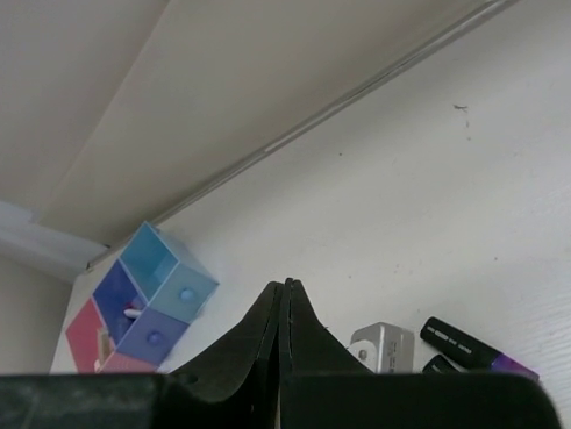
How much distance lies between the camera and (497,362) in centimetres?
35.8

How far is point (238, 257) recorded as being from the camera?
665 millimetres

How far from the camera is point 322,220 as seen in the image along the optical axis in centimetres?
59.3

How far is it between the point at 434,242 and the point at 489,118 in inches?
6.24

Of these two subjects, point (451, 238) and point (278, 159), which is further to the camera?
point (278, 159)

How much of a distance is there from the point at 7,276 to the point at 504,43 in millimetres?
1011

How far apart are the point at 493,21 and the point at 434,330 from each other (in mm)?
408

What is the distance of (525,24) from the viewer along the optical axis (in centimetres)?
54.0

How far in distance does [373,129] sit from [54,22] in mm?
445

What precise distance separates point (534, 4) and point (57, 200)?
2.876 feet

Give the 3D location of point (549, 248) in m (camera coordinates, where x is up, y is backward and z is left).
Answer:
(-0.029, -0.391, -0.231)

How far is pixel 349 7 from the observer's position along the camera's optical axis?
0.612 meters

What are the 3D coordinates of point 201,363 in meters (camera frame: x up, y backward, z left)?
(-0.027, -0.083, 0.015)

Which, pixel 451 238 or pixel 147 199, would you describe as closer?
pixel 451 238

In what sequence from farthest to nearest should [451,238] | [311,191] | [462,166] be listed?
[311,191], [462,166], [451,238]

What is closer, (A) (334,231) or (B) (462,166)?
(B) (462,166)

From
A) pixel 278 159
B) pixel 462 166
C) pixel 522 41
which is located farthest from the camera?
pixel 278 159

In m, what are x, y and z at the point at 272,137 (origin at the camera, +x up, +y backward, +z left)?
(0.130, -0.791, 0.021)

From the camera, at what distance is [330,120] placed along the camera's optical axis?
2.256 feet

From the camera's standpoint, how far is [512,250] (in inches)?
16.20

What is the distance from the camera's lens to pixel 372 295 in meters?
0.485

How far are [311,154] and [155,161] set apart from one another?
12.27 inches

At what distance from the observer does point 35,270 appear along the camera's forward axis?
103.8 centimetres
